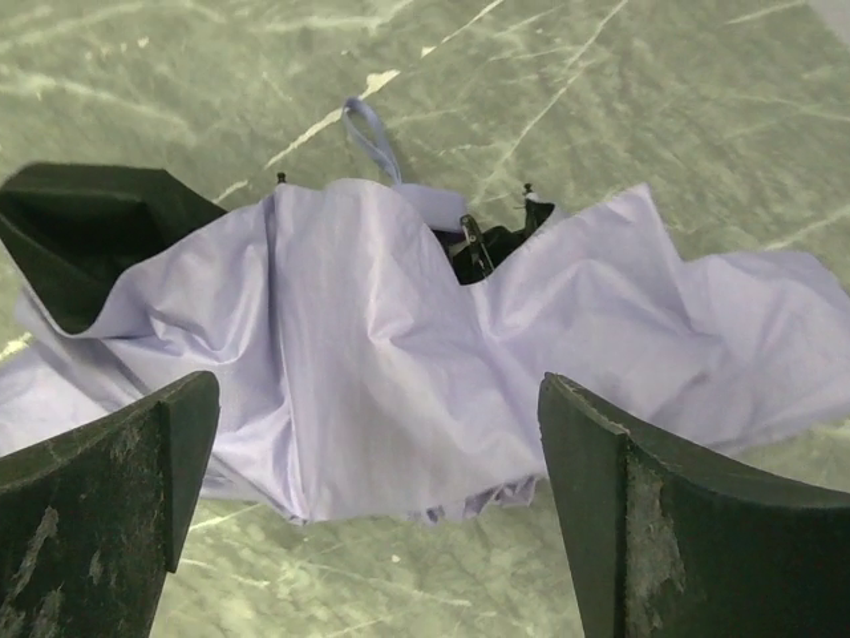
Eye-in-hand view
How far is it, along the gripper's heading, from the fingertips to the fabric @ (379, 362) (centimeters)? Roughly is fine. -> ~4 centimetres
